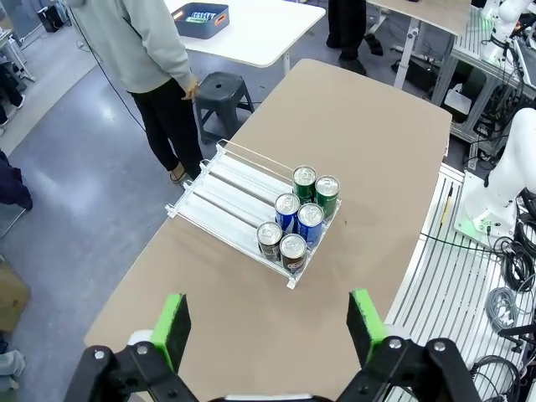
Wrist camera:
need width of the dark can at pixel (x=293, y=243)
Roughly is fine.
about 5 cm
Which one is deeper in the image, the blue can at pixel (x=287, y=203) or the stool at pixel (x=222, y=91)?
the stool
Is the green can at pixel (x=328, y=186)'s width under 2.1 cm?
no
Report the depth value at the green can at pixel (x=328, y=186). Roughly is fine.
about 62 cm
